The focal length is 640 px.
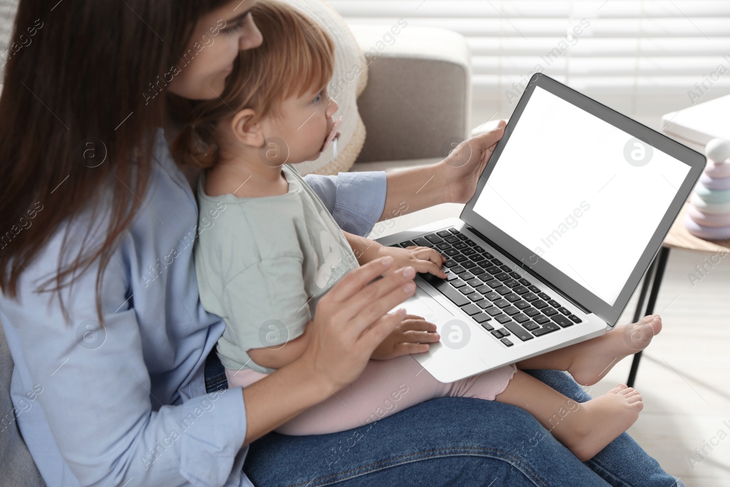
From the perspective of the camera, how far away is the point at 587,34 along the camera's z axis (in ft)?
7.84

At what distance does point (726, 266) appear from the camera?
79.5 inches

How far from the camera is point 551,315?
0.89m

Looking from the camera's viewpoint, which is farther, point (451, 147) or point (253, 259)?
point (451, 147)

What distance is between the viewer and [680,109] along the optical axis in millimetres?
2463

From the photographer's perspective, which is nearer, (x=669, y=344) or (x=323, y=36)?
(x=323, y=36)

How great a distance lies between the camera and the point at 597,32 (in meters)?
2.39

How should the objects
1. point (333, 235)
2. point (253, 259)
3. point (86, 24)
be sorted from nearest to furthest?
point (86, 24) < point (253, 259) < point (333, 235)

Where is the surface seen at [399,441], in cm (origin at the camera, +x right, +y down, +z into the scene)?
(4, 24, 76)

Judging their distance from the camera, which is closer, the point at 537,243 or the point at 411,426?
the point at 411,426

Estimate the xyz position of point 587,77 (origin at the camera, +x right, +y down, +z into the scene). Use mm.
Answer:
(853, -635, 2463)

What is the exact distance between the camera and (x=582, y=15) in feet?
7.72

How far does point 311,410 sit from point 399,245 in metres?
0.35

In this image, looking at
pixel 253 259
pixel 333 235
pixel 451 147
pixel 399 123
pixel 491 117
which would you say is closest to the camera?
pixel 253 259

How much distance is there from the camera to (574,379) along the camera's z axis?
103cm

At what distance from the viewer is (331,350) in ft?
2.18

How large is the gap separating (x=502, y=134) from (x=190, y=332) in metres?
0.59

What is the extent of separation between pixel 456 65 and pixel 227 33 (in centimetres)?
104

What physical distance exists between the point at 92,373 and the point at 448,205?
95 cm

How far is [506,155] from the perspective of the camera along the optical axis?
1045mm

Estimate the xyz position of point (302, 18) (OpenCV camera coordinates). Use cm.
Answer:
(-8, -28, 79)

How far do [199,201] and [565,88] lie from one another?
1.86 ft

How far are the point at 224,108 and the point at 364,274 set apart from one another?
0.90 feet
